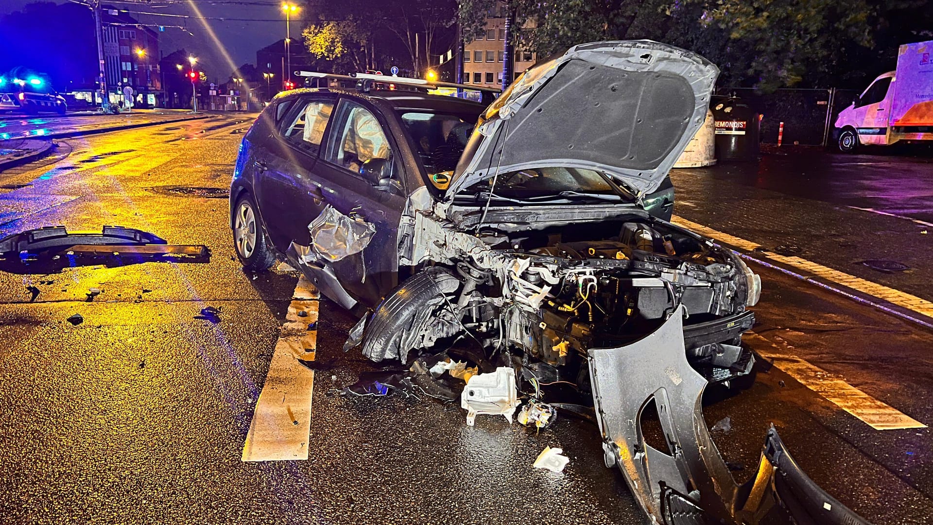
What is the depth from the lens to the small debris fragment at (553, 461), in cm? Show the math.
Opposite edges: (534, 461), (569, 461)
Real span across the line of sight ≈ 17.2 cm
Apparent span = 569 - 534 = 35 px
Focal length ≈ 670 px
Distance = focal length · real span / apparent span = 670 · 17.2 / 35 = 329.3 cm
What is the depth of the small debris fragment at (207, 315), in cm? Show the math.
Opposite edges: (194, 316), (220, 322)
Real span across the line of sight ≈ 20.4 cm
Apparent span = √((220 - 194)² + (322 - 316)²) = 27 px
Distance = focal length · real span / apparent span = 670 · 20.4 / 27 = 506.2 cm
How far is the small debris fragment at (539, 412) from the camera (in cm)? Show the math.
Opposite edges: (521, 407), (555, 419)
Real span across the line of sight ≈ 19.9 cm
Apparent span = √((555 - 521)² + (419 - 407)²) = 36 px
Distance = focal length · real span / apparent span = 670 · 19.9 / 36 = 370.4 cm
